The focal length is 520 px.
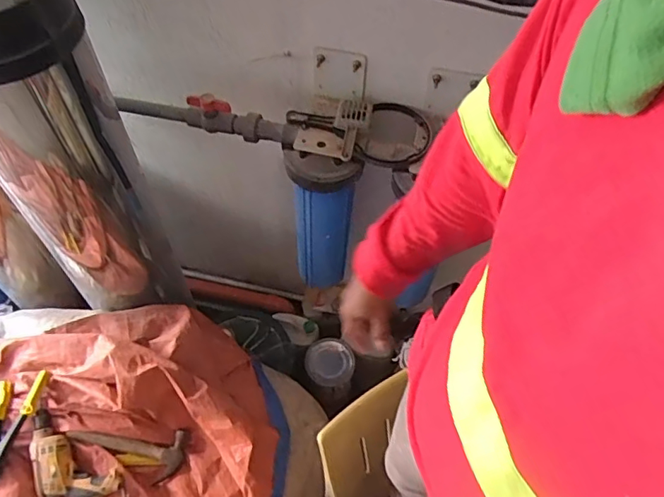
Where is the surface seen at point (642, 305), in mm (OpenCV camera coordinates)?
(114, 21, 192)

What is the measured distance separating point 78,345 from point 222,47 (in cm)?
77.5

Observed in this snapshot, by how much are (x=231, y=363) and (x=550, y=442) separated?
1201 millimetres

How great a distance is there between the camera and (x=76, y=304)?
4.961ft

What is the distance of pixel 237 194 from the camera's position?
1.56m

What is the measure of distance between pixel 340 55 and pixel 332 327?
98.7cm

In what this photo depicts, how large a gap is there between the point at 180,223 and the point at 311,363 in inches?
24.38

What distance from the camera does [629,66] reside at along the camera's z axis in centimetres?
18.8

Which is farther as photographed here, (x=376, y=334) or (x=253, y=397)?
(x=253, y=397)

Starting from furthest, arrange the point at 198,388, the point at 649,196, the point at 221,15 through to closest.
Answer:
the point at 198,388
the point at 221,15
the point at 649,196

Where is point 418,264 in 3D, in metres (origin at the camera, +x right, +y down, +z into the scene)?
(0.098, 0.018, 0.594)

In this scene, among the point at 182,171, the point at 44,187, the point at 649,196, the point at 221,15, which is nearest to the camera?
the point at 649,196

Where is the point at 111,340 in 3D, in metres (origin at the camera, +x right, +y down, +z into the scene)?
(-0.513, 0.215, 1.219)

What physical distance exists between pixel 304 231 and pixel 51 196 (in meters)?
0.63

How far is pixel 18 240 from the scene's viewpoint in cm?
137.1

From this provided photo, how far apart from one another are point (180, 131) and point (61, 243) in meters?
0.42

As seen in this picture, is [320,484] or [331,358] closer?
[320,484]

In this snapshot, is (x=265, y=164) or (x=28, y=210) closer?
(x=28, y=210)

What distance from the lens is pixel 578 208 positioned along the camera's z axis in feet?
0.74

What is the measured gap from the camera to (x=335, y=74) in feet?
3.67

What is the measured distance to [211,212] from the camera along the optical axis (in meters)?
1.59

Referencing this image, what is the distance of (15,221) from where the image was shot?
1355 millimetres

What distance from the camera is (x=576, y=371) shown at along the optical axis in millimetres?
231
